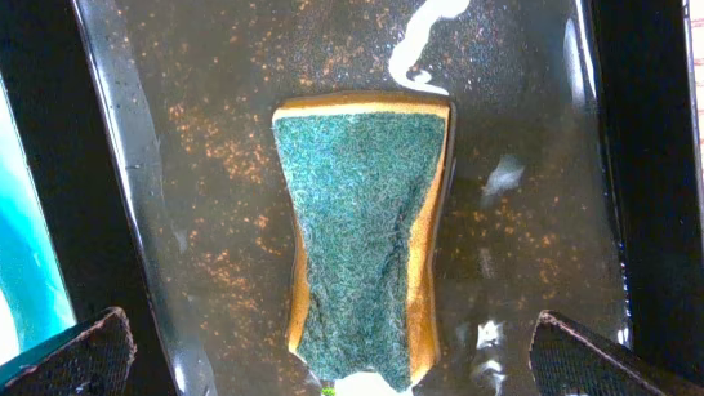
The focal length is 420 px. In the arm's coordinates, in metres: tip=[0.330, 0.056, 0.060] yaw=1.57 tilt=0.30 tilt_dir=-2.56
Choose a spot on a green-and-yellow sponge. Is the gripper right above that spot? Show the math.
Green-and-yellow sponge: pixel (364, 245)
Spot straight below the gripper: (348, 272)
Gap right in the image: about 0.005 m
Gap up in the image: about 0.009 m
Image right, in the arm's axes = (cos(yaw), sin(yaw)) = (cos(1.57), sin(1.57)) = (0.001, 1.000)
Image up, in the arm's axes = (-sin(yaw), cos(yaw)) = (-1.000, 0.001)
Move = gap right * image right + gap up * image up = 0.005 * (0.001, 1.000) + 0.009 * (-1.000, 0.001) = (-0.009, 0.005) m
New position = tip + move = (0.330, 0.056) + (-0.009, 0.005) = (0.321, 0.061) m
Length of the move = sqrt((-0.009)^2 + 0.005^2) = 0.010 m
Lined up (within 0.02 m)? 0.010 < 0.02, so yes
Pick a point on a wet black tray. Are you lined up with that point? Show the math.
Wet black tray: pixel (178, 78)
Spot straight below the gripper: (348, 272)
Gap right in the image: about -0.068 m
Gap up in the image: about 0.060 m
Image right, in the arm's axes = (cos(yaw), sin(yaw)) = (cos(1.57), sin(1.57)) = (0.001, 1.000)
Image up, in the arm's axes = (-sin(yaw), cos(yaw)) = (-1.000, 0.001)
Move = gap right * image right + gap up * image up = -0.068 * (0.001, 1.000) + 0.060 * (-1.000, 0.001) = (-0.060, -0.068) m
New position = tip + move = (0.330, 0.056) + (-0.060, -0.068) = (0.270, -0.012) m
Length of the move = sqrt((-0.060)^2 + (-0.068)^2) = 0.091 m
Lined up (within 0.02 m)? 0.091 >= 0.02, so no
